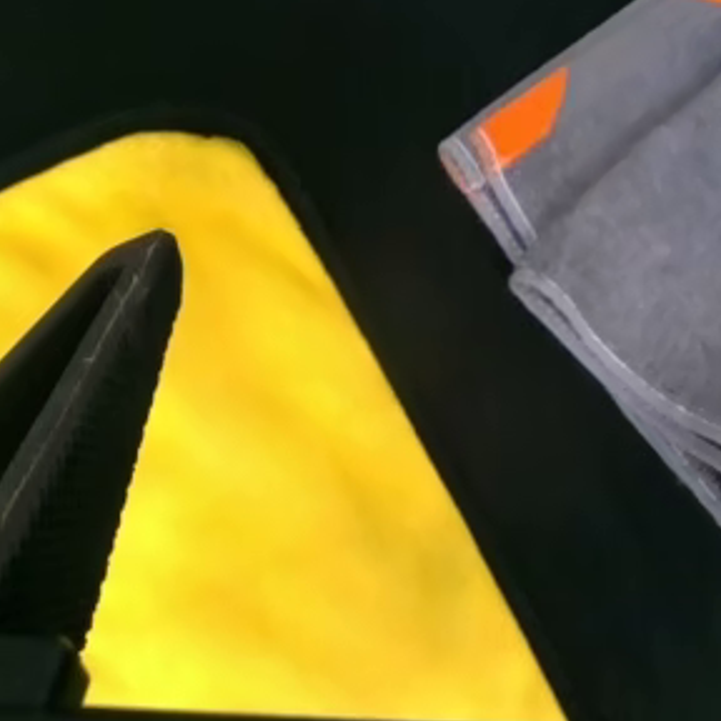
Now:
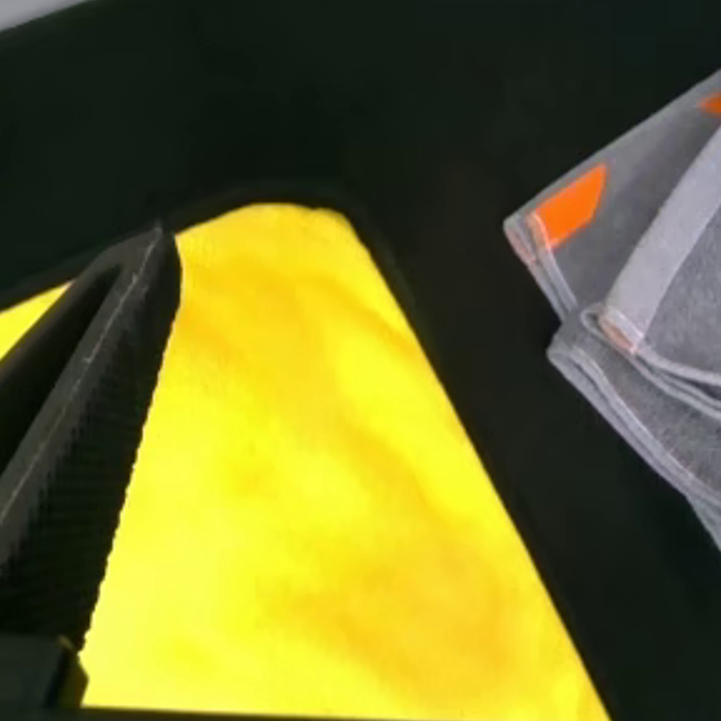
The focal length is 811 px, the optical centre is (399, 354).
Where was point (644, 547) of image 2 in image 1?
[600, 511]
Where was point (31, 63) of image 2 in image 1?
out of view
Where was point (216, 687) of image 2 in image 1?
[108, 696]
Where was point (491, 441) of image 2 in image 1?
[424, 400]
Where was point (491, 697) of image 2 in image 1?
[427, 689]
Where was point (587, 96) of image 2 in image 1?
out of view
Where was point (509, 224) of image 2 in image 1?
[445, 147]
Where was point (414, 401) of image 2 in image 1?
[332, 358]
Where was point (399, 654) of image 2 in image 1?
[320, 647]
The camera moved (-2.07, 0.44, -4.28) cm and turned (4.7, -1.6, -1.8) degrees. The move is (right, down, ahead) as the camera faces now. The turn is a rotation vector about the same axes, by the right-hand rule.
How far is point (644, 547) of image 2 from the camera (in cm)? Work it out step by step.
Match in image 1: (600, 511)
Lens distortion: small
Corrected for the turn = (600, 511) rotated by (-4.7, 1.6, 1.8) degrees = (622, 590)
Shift in y = 590 - 547 = 43 px
Pixels from centre = 590 - 354 = 236 px
Depth = (focal length · move down - pixels from centre · move ahead) / shift = (811 · 0.44 - 236 · (-4.28)) / 43 = (356.84 - (-1010.08)) / 43 = 1366.92 / 43 = 31.8 cm
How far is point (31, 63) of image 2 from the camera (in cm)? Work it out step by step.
Match in image 1: out of view, so can't triangulate
Depth by eye ≈ 33.1 cm
